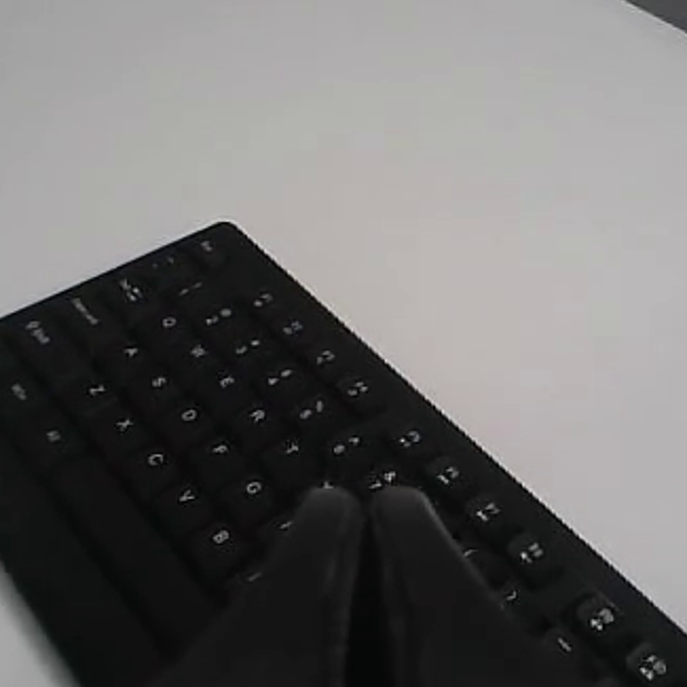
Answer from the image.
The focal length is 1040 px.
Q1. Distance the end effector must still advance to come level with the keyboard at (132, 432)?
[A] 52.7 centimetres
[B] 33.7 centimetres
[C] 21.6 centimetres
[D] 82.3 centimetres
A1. C

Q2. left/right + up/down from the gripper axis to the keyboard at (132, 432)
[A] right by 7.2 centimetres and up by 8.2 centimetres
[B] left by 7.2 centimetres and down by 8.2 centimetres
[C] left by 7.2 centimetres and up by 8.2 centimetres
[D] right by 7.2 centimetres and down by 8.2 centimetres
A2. B

